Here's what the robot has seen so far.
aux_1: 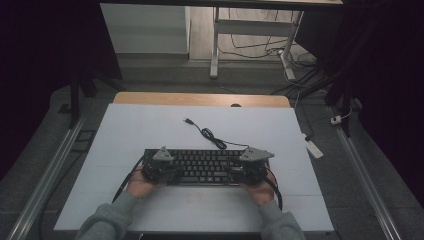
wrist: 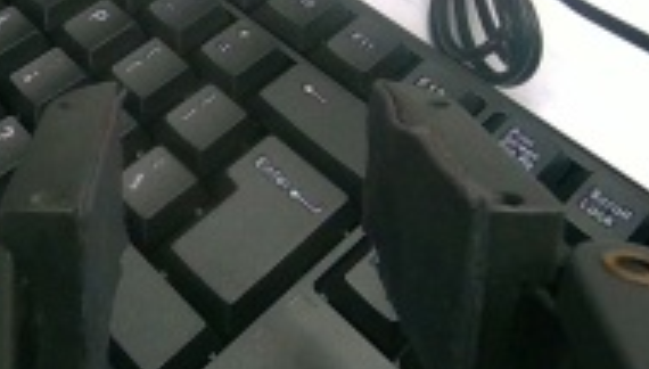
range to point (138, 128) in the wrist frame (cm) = 16
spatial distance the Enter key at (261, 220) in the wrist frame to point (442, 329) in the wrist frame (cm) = 7
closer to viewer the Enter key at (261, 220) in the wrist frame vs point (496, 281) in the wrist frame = point (496, 281) in the wrist frame
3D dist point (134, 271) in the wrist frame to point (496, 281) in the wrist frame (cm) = 8
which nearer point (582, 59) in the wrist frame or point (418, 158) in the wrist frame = point (418, 158) in the wrist frame
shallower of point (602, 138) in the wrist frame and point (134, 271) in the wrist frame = point (134, 271) in the wrist frame
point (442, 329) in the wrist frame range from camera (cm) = 8
